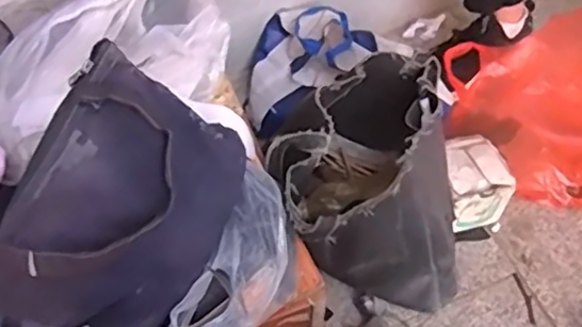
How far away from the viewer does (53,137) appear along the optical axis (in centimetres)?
61.8

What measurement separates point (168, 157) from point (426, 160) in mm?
311

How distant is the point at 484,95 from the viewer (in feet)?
3.359

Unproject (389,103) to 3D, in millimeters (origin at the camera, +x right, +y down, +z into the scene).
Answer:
(156, -94, 1020)

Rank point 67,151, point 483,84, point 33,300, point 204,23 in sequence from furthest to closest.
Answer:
point 483,84
point 204,23
point 67,151
point 33,300

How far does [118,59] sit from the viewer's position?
0.645m

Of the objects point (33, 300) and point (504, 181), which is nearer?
point (33, 300)

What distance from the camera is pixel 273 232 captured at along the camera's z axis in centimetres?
65.9

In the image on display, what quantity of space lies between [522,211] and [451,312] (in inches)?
7.98

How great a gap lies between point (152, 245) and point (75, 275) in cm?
7.0

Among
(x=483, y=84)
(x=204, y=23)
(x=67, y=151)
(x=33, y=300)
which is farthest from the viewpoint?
(x=483, y=84)

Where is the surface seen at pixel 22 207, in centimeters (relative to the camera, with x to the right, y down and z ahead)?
(-24.0, 3.9, 58.4)

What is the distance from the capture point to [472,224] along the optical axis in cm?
93.3

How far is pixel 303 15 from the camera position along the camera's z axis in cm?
102.6

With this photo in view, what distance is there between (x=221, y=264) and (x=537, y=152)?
0.531 meters

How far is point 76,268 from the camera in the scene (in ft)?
1.822

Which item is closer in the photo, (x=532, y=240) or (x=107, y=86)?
(x=107, y=86)

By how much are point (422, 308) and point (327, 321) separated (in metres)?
0.130

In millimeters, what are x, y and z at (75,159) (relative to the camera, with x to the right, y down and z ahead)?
(-206, -4, 625)

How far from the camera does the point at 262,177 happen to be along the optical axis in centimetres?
71.6

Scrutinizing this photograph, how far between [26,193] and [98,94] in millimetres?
116

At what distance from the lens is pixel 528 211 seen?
967mm

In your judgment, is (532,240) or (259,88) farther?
(259,88)
